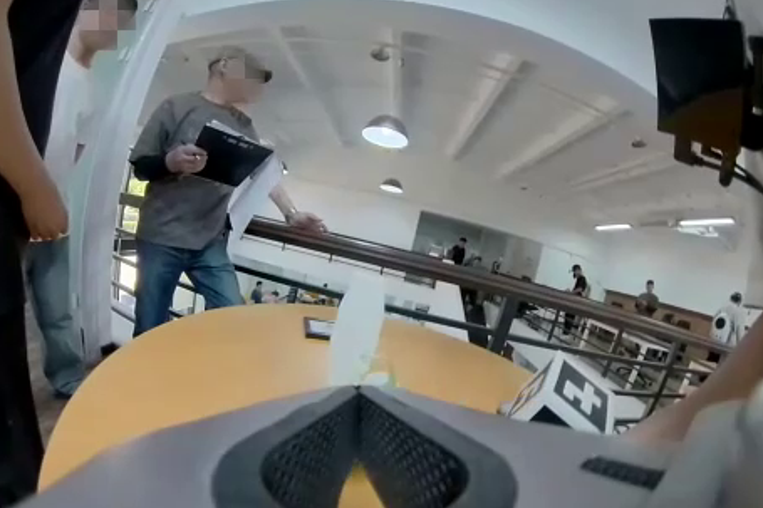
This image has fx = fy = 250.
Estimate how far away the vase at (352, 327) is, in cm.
26.1
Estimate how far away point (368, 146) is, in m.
4.036
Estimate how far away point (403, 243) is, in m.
4.258
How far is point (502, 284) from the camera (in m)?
0.662
